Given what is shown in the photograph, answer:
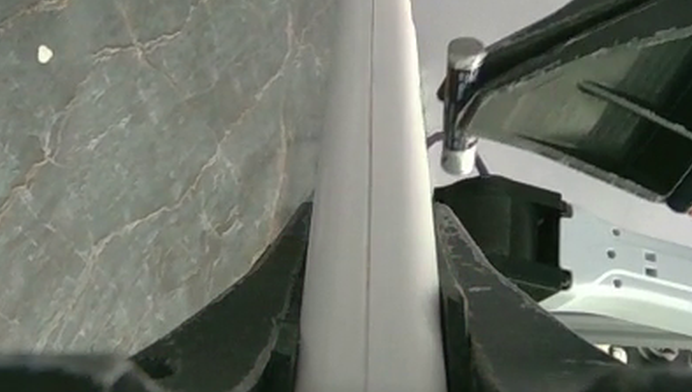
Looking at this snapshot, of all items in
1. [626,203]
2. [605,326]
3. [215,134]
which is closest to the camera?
[215,134]

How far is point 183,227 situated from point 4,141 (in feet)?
0.379

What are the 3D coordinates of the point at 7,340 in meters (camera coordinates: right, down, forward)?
(-0.109, 0.046, 0.255)

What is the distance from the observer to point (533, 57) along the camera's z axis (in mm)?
209

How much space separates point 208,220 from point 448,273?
11.22 inches

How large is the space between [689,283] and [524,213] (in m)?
0.123

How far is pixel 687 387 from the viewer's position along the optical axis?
3.3 centimetres

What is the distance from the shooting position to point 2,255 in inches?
9.85

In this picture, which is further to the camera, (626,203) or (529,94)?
(626,203)

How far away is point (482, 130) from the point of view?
20.9cm

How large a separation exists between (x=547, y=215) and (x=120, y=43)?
28.7 cm

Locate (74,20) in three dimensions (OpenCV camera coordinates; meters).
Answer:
(-0.099, -0.065, 0.278)

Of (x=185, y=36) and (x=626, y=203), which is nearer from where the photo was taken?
(x=185, y=36)

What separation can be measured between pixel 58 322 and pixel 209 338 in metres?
0.215

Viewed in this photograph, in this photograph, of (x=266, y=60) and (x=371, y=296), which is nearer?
(x=371, y=296)

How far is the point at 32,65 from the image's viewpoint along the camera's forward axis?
25.9cm

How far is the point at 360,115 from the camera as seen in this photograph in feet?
0.393

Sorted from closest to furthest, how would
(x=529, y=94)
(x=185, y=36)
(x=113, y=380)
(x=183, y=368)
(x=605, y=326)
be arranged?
(x=113, y=380)
(x=183, y=368)
(x=529, y=94)
(x=185, y=36)
(x=605, y=326)

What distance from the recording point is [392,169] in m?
0.108

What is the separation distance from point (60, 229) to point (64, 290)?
0.072 ft

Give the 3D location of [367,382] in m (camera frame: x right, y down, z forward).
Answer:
(0.002, 0.018, 0.078)

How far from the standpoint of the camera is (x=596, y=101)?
0.715ft

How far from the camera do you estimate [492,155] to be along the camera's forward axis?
79.9 centimetres
